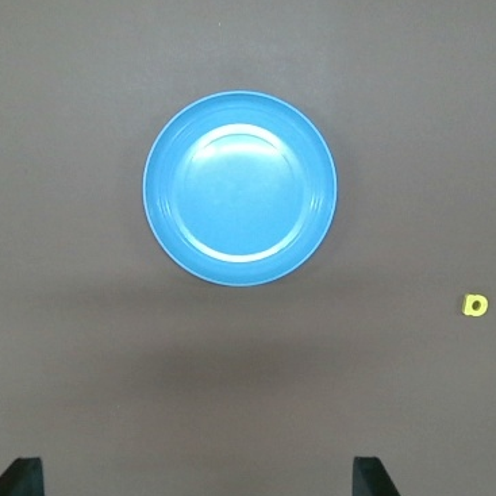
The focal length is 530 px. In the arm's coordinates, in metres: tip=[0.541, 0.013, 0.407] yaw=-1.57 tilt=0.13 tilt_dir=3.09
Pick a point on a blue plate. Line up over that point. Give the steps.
Blue plate: at (239, 187)
Where the gripper would land: (225, 247)
Error right in the picture ~ 0.017 m
Error up in the picture ~ 0.063 m
Picture right, in the arm's axes = (cos(yaw), sin(yaw)) = (cos(-1.57), sin(-1.57)) = (0.001, -1.000)
Picture up, in the arm's axes = (-sin(yaw), cos(yaw)) = (1.000, 0.001)
Move = error right * picture right + error up * picture up = 0.017 * (0.001, -1.000) + 0.063 * (1.000, 0.001) = (0.063, -0.017) m
Goal = tip + move = (0.541, 0.013) + (0.063, -0.017) = (0.604, -0.004) m
Length of the move = sqrt(0.063**2 + (-0.017)**2) = 0.065 m
Lined up before the move (within 0.02 m)? 0.065 >= 0.02, so no
